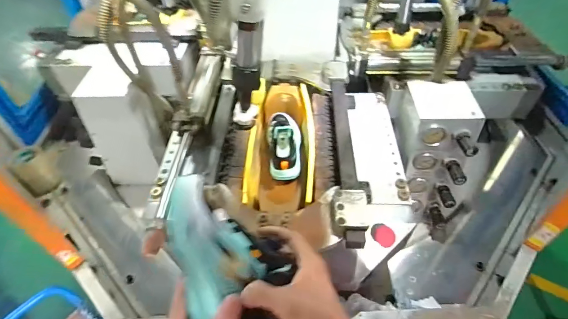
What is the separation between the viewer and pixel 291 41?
969 millimetres

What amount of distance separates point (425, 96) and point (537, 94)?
0.465m

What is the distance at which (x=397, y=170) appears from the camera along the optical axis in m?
0.743

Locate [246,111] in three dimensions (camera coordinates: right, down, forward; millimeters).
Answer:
(-79, -100, 697)

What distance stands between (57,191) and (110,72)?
421mm

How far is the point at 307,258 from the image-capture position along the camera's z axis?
383mm

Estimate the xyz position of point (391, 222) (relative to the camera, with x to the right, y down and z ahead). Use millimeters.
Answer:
(223, 131, 699)

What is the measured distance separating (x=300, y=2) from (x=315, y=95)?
0.847 feet

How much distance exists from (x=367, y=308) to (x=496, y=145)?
76.5cm

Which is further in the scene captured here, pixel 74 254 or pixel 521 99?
pixel 521 99

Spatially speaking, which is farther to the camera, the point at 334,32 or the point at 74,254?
the point at 334,32

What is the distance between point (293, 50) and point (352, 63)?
0.180 metres

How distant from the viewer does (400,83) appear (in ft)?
3.095

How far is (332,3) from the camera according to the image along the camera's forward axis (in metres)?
0.922

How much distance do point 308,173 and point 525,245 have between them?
0.544 m

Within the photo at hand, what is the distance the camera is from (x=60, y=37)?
1013 millimetres

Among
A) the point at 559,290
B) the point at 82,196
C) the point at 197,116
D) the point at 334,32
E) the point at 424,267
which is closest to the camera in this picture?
the point at 197,116

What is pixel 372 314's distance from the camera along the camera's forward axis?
68.7 centimetres

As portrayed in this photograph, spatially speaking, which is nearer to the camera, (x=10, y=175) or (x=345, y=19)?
(x=10, y=175)

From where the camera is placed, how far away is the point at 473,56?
91.8 centimetres

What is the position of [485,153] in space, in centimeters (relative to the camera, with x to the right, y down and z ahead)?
(69.9, -2.3, 115.9)

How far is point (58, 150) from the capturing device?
1131 mm

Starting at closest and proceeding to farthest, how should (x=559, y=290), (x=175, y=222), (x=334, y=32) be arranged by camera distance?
1. (x=175, y=222)
2. (x=334, y=32)
3. (x=559, y=290)
